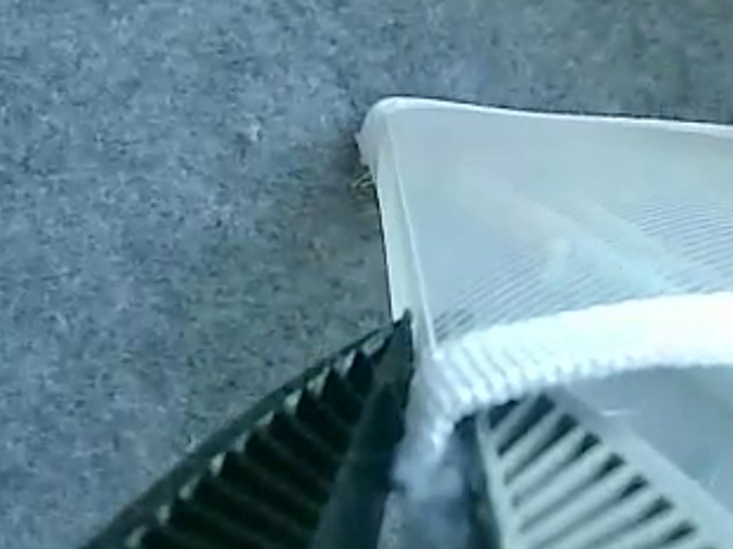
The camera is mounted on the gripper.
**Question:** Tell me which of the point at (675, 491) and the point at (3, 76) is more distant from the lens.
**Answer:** point at (3, 76)

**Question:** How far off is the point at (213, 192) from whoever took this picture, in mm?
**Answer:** 313

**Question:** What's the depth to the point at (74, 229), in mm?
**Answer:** 305

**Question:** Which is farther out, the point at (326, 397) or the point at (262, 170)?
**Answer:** point at (262, 170)

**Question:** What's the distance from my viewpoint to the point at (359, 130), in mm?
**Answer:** 323

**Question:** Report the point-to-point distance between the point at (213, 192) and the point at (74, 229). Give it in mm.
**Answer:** 39

